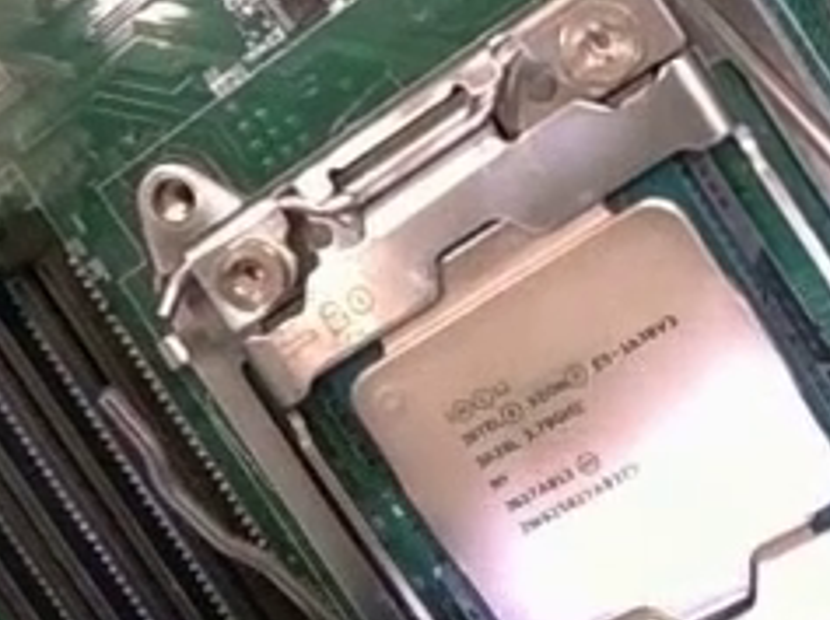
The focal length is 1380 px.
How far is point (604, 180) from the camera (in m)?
0.14
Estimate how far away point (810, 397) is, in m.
0.15
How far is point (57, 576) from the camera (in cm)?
18.2
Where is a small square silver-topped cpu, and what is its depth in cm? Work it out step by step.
Location: (597, 429)
Edges: (499, 273), (710, 608)
Span in pixels = sqrt((710 - 499)^2 + (608 - 273)^2) = 396 px
True span: about 4.4 cm
Depth = focal length * true span / span in pixels = 1380 * 4.4 / 396 = 15.3 cm
